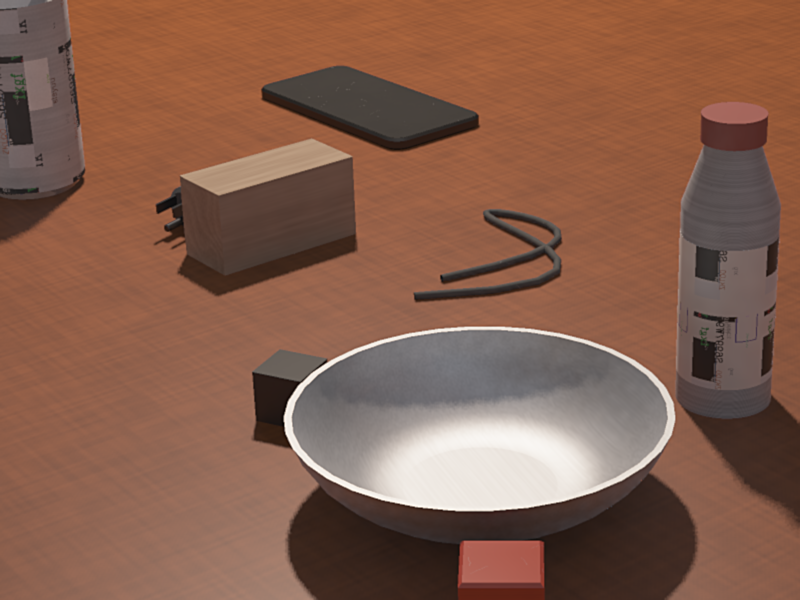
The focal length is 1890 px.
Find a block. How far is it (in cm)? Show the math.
Position in the image: (268, 205)
Endpoints: (184, 230), (353, 182)
Apparent size = √((353 - 184)² + (230 - 182)²) = 176 px
Physical size ≈ 10.2 cm
Depth = focal length · physical size / apparent size = 1890 · 10.2 / 176 = 109.5 cm
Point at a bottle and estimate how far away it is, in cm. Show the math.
Position in the image: (728, 268)
Endpoints: (721, 417), (735, 102)
Apparent size = √((735 - 721)² + (417 - 102)²) = 315 px
Physical size ≈ 14.9 cm
Depth = focal length · physical size / apparent size = 1890 · 14.9 / 315 = 89.4 cm
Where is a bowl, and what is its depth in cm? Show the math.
Position in the image: (479, 431)
Endpoints: (291, 443), (673, 425)
Apparent size = √((673 - 291)² + (443 - 425)²) = 382 px
Physical size ≈ 16.2 cm
Depth = focal length · physical size / apparent size = 1890 · 16.2 / 382 = 80.2 cm
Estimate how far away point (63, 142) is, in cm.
118.0
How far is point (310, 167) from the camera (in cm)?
108.4
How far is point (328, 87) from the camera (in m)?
1.345
